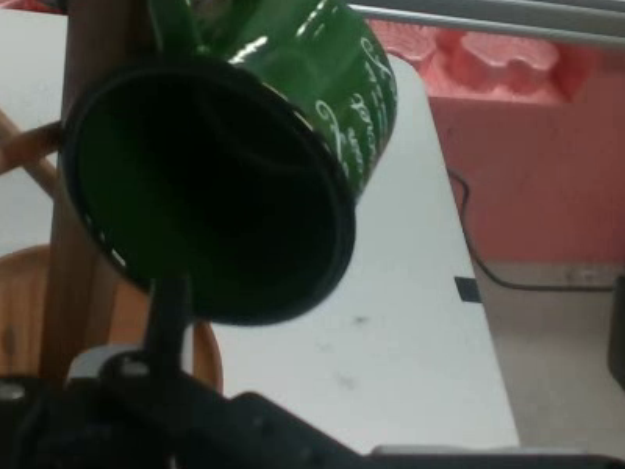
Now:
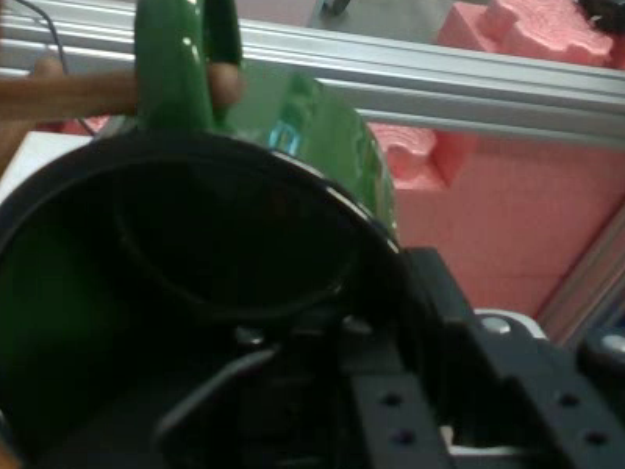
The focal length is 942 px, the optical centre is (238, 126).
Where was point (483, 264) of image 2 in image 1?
[602, 182]
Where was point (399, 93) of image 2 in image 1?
[519, 4]
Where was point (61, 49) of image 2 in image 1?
out of view
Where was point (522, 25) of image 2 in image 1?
out of view
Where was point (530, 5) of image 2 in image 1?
out of view
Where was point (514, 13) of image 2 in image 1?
out of view
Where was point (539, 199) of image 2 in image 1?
out of view
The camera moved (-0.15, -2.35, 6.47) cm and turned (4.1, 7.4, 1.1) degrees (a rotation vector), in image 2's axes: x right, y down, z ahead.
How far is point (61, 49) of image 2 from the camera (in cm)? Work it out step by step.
In image 1: out of view, so can't triangulate
Depth ≈ 77.4 cm
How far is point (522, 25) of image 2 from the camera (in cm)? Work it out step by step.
In image 1: out of view, so can't triangulate
Depth ≈ 102.4 cm
